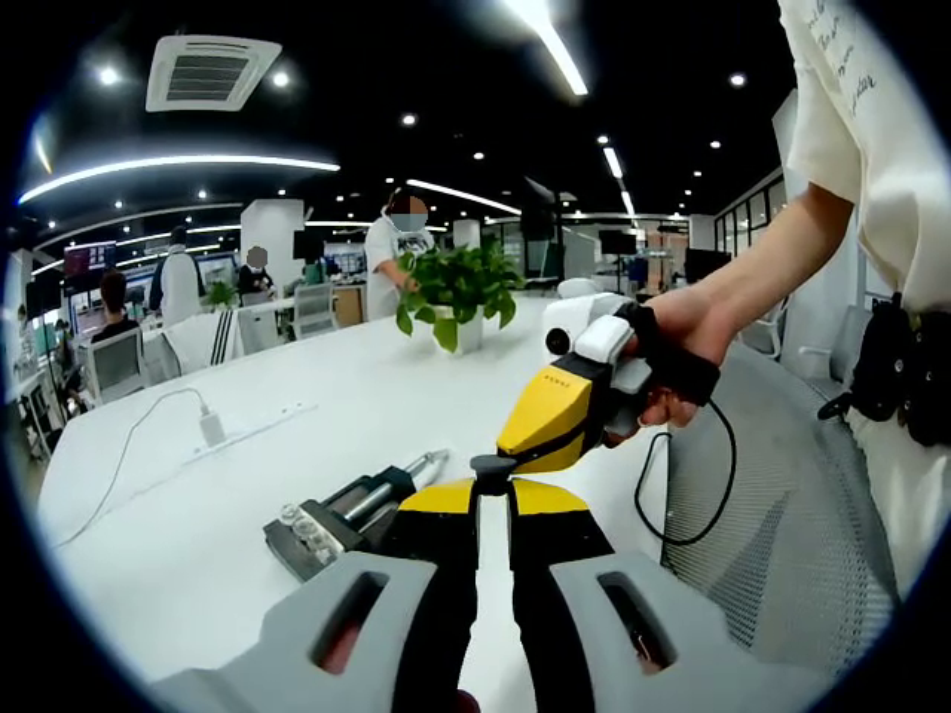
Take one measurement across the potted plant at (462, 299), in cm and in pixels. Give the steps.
Actual size ~ 28.6 cm
Edge pixels: (401, 299), (513, 299)
Size in pixels = 513 - 401 = 112 px
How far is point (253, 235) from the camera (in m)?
3.764
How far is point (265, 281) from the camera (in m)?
3.228
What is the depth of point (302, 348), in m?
0.949
